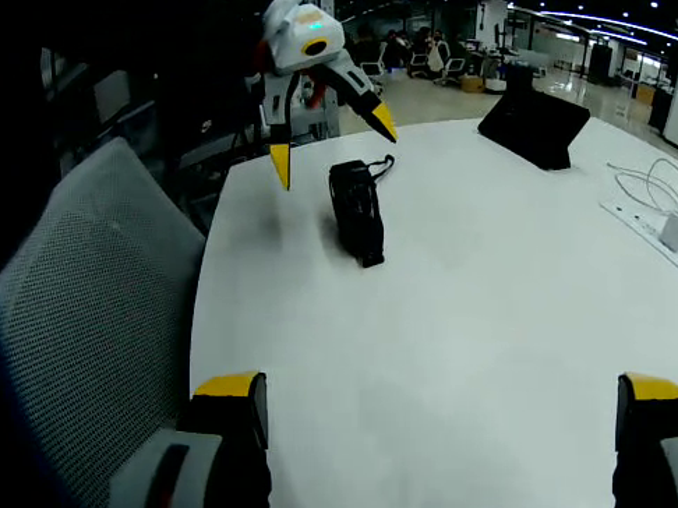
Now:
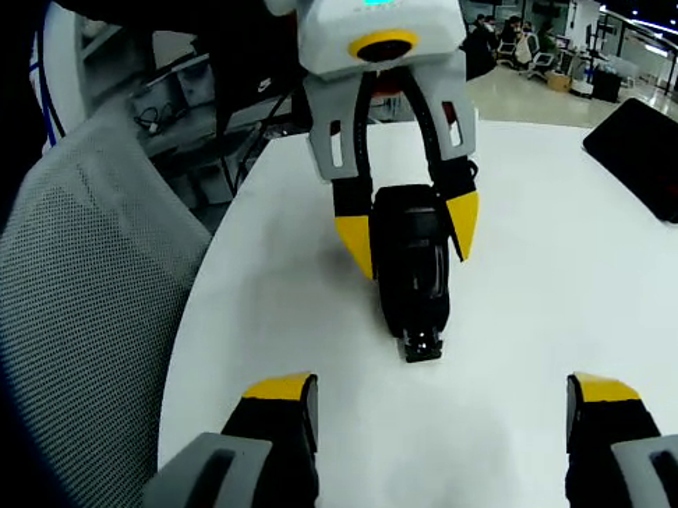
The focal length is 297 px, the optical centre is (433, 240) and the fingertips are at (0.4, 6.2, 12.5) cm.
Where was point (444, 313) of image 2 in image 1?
[380, 232]
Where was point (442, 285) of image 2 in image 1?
[376, 211]
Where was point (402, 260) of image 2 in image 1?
[351, 196]
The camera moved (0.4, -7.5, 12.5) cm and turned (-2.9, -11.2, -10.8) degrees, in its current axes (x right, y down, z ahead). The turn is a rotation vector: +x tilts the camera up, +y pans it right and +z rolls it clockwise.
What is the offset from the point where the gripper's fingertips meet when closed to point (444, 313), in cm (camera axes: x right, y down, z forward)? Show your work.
In image 1: (380, 232)
Lens distortion: small
Without the rotation = (380, 232) rotated by (2.9, 11.2, 10.8) degrees = (442, 213)
Disparity in y = 213 − 313 = -100 px
Pixels from centre = 213 − 240 = -27 px
Depth = (focal length × move down − pixels from centre × move ahead) / disparity = (297 × (-7.5) − (-27) × 12.5) / (-100) = (-2227.5 − (-337.5)) / (-100) = -1890 / (-100) = 18.9 cm
Right of the camera = (x − centre x) × depth / focal length = (444 − 433) × 18.9 / 297 = 0.7 cm
Down from the camera = (y − centre y) × depth / focal length = (313 − 240) × 18.9 / 297 = 4.6 cm
Offset = (right, down, depth) − fingertips = (0.7, 4.6, 18.9) − (0.4, 6.2, 12.5) = (0.3, -1.6, 6.4) cm
Would the fingertips close on that exact spot? no
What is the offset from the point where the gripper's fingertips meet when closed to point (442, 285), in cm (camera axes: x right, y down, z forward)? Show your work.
In image 1: (376, 211)
Lens distortion: small
Without the rotation = (376, 211) rotated by (2.9, 11.2, 10.8) degrees = (442, 192)
Disparity in y = 192 − 285 = -93 px
Pixels from centre = 192 − 240 = -48 px
Depth = (focal length × move down − pixels from centre × move ahead) / disparity = (297 × (-7.5) − (-48) × 12.5) / (-93) = (-2227.5 − (-600)) / (-93) = -1627.5 / (-93) = 17.5 cm
Right of the camera = (x − centre x) × depth / focal length = (442 − 433) × 17.5 / 297 = 0.5 cm
Down from the camera = (y − centre y) × depth / focal length = (285 − 240) × 17.5 / 297 = 2.7 cm
Offset = (right, down, depth) − fingertips = (0.5, 2.7, 17.5) − (0.4, 6.2, 12.5) = (0.1, -3.5, 5.0) cm
Would the fingertips close on that exact spot? no
